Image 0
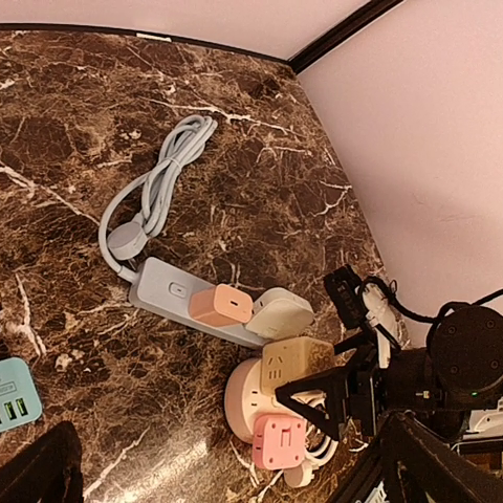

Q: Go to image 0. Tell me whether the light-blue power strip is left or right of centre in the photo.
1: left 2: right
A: 1
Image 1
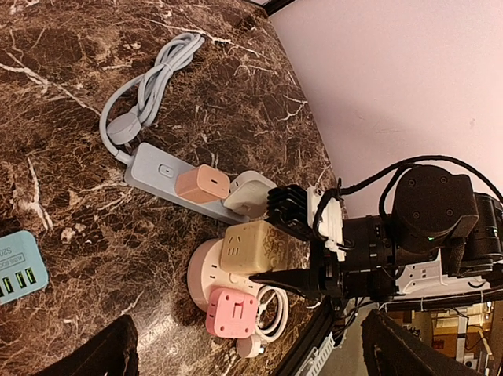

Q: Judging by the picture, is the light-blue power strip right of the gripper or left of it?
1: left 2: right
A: 1
